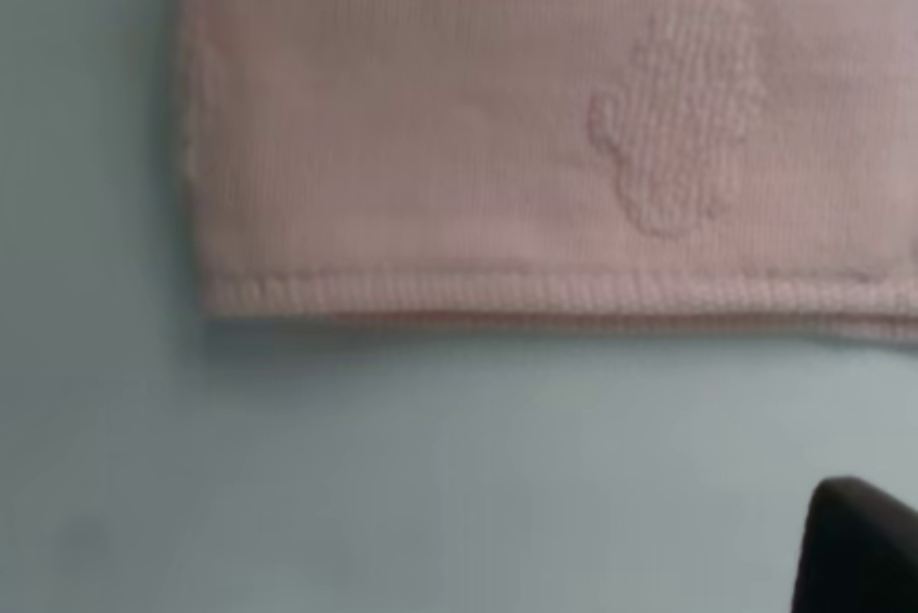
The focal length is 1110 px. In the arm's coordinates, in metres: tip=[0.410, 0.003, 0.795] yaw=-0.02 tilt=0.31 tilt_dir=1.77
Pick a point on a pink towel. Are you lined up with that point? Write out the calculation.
Pink towel: pixel (545, 55)
Spot straight below the gripper: (365, 378)
Gap right in the image ≈ 0.028 m
Gap up in the image ≈ 0.053 m
Image right, in the arm's axes = (cos(yaw), sin(yaw)) = (cos(-0.02), sin(-0.02)) = (1.000, -0.020)
Image up, in the arm's axes = (-sin(yaw), cos(yaw)) = (0.020, 1.000)
Move = gap right × image right + gap up × image up = 0.028 × (1.000, -0.020) + 0.053 × (0.020, 1.000) = (0.029, 0.052) m
New position = tip + move = (0.410, 0.003) + (0.029, 0.052) = (0.439, 0.055) m
Length of the move = √(0.029² + 0.052²) = 0.060 m
Lined up (within 0.02 m)? 0.060 ≥ 0.02, so no
